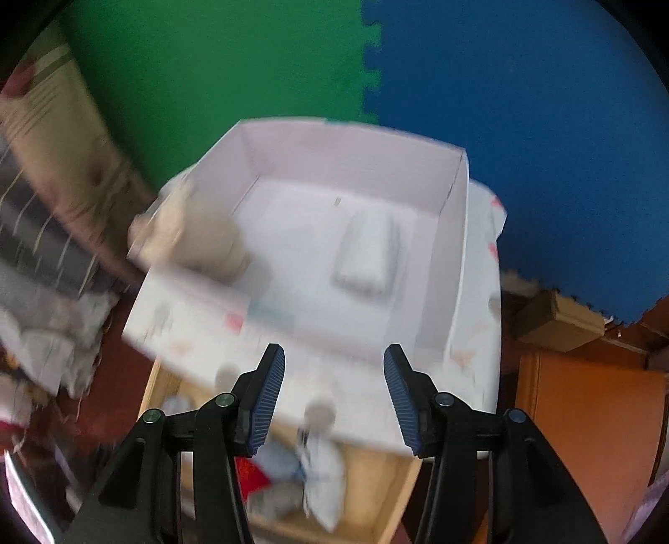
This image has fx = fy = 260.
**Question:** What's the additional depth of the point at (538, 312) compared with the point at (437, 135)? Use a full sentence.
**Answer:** From the viewpoint, the point at (538, 312) is farther than the point at (437, 135) by approximately 19 cm.

